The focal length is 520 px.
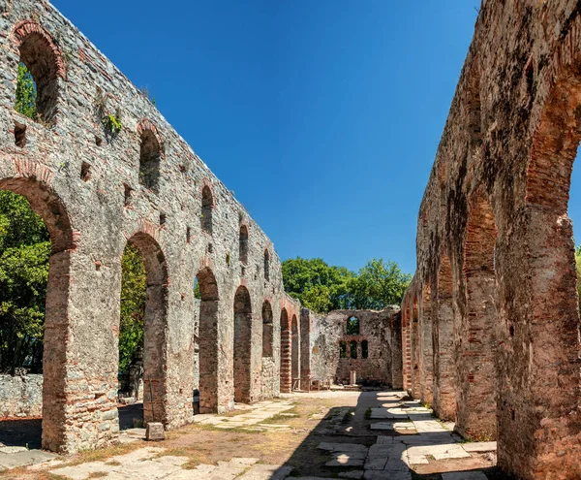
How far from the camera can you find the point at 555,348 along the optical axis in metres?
5.50

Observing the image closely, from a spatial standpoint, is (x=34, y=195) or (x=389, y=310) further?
(x=389, y=310)

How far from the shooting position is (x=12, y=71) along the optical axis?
7.94 metres

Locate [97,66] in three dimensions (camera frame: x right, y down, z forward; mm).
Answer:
(-3782, -3394, 10156)

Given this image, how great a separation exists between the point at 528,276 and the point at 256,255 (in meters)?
15.1

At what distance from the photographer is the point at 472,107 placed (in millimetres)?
9500

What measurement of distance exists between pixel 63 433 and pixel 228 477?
2917mm

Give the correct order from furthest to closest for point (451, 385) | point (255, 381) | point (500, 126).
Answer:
1. point (255, 381)
2. point (451, 385)
3. point (500, 126)

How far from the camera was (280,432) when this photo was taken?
11461 mm

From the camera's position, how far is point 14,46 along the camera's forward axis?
795cm

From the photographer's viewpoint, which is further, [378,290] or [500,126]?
[378,290]

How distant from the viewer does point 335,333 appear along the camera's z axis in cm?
3662

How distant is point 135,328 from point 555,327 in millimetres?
19927

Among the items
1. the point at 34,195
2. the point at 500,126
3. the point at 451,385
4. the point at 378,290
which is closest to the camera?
the point at 500,126

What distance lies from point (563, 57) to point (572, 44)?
0.22 m

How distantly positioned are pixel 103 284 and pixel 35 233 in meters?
14.0

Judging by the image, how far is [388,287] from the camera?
53719 mm

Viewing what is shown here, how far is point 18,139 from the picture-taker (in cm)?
796

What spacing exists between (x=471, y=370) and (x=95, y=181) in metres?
7.81

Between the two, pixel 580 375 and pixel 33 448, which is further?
pixel 33 448

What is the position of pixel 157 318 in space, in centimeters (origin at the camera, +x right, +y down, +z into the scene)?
(-313, 184, 1220)

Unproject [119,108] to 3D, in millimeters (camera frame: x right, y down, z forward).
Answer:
(-3565, -2747, 10820)

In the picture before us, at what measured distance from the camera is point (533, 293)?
18.5 feet
